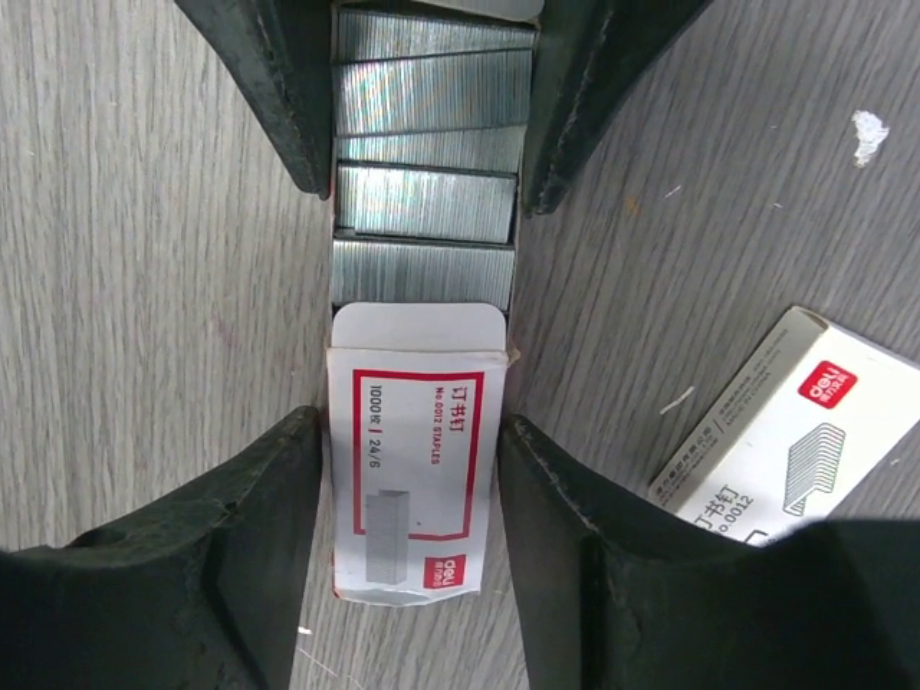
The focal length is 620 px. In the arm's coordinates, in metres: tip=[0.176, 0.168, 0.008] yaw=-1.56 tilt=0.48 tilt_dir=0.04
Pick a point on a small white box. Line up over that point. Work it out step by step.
Small white box: at (827, 398)
Going straight down, the gripper lands at: (407, 428)
Error right in the picture ~ 0.085 m
Error up in the picture ~ 0.018 m
Picture right, in the arm's axes = (cos(yaw), sin(yaw)) = (cos(-1.56), sin(-1.56)) = (0.011, -1.000)
Picture up, in the arm's axes = (-sin(yaw), cos(yaw)) = (1.000, 0.011)
Move = error right * picture right + error up * picture up = 0.085 * (0.011, -1.000) + 0.018 * (1.000, 0.011) = (0.019, -0.085) m
Goal = tip + move = (0.176, 0.168) + (0.019, -0.085) = (0.195, 0.083) m
Distance to move = sqrt(0.019**2 + (-0.085)**2) = 0.087 m
Lined up already (within 0.02 m)? 0.087 >= 0.02, so no
